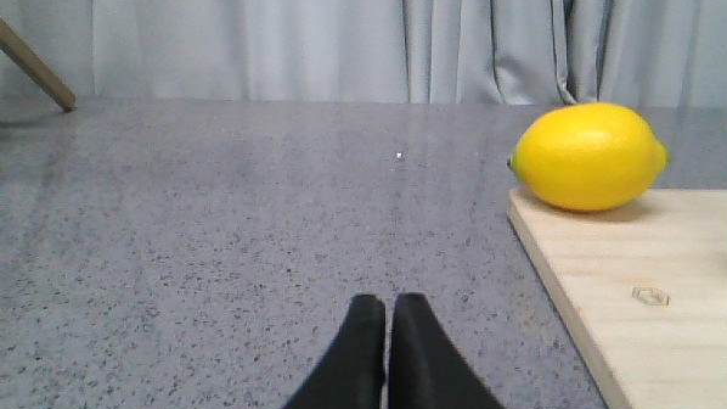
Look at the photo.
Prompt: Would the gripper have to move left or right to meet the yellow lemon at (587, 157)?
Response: Right, that's it.

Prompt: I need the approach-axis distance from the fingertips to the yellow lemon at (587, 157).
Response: About 23.2 cm, forward only.

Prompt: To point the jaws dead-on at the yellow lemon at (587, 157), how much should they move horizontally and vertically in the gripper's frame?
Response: Shift 11.9 cm right and 4.6 cm down.

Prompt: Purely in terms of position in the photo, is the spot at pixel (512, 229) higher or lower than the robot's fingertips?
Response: The spot at pixel (512, 229) is higher in the photo.

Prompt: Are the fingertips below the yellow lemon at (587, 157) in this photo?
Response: Yes.

